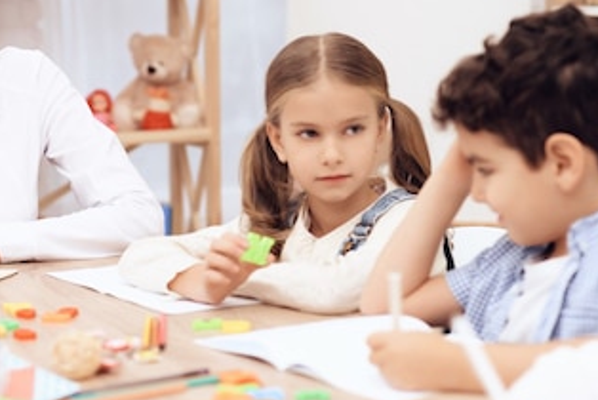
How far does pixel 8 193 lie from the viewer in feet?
7.96

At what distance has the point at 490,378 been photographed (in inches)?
40.2

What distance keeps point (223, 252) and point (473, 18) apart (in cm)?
209

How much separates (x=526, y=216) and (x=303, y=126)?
499mm

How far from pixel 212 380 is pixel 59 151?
127 centimetres

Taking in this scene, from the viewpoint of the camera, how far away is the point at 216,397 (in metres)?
1.25

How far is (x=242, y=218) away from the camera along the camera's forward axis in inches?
79.0

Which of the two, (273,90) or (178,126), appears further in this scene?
(178,126)

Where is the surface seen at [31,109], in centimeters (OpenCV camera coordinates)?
(-46, -16, 247)

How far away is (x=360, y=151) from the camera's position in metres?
1.81

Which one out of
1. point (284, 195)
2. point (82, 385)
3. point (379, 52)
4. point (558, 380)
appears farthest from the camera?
point (379, 52)

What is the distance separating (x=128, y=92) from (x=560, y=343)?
2.49 m

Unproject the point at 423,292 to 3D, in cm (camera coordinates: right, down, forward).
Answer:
(14, 10, 159)

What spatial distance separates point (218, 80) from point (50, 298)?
1910 mm

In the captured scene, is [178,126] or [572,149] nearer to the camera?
[572,149]

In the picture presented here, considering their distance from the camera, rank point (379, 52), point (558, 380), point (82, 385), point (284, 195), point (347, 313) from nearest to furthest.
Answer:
point (558, 380) < point (82, 385) < point (347, 313) < point (284, 195) < point (379, 52)

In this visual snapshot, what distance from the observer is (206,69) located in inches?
144

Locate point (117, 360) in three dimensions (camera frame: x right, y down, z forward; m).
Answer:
(-0.18, 0.16, 1.40)

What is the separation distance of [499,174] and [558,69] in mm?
111

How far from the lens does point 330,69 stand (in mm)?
1810

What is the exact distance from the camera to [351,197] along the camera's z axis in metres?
1.86

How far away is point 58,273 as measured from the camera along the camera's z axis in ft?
6.51

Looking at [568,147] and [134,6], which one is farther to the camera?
[134,6]
